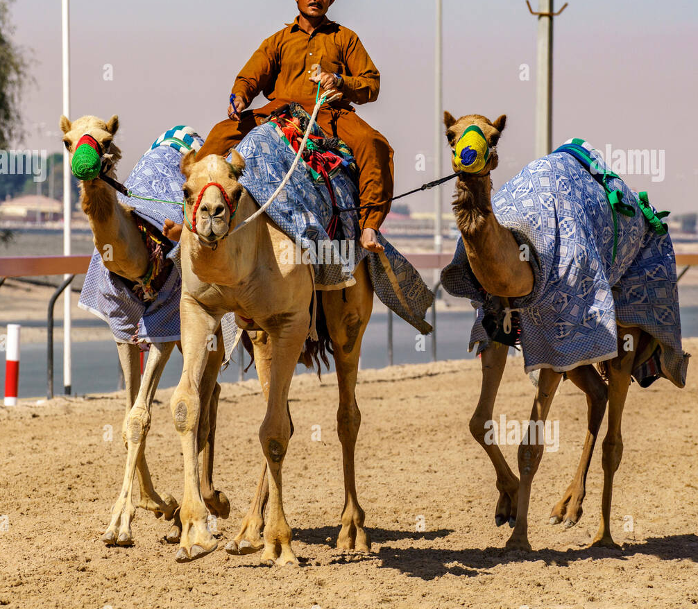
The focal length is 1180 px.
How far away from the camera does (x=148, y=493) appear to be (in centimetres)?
734

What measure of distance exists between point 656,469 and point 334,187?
4135mm

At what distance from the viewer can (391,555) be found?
6712 mm

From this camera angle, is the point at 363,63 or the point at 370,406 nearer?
the point at 363,63

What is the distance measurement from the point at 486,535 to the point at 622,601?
166 cm

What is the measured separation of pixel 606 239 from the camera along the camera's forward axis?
281 inches

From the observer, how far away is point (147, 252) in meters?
6.78

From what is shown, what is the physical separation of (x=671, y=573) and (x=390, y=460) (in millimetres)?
3785

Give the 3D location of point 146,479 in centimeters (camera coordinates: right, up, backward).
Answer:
(-127, -110, -737)

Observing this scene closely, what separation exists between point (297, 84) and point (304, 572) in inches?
109

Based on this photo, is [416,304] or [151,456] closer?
[416,304]

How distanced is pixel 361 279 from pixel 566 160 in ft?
4.90

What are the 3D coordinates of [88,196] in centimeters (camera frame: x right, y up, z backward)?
(-135, 56, -606)

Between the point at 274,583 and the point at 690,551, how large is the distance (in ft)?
8.36

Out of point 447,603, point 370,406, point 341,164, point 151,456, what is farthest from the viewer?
point 370,406

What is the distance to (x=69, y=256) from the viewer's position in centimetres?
1214

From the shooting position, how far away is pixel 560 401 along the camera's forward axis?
1280 cm

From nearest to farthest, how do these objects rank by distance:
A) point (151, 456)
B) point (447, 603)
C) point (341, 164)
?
1. point (447, 603)
2. point (341, 164)
3. point (151, 456)

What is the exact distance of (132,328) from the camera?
6916 millimetres

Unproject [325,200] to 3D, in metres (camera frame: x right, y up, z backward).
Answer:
(-0.13, 0.58, -6.47)

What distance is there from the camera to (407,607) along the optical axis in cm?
551

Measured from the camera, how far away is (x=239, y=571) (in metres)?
6.18
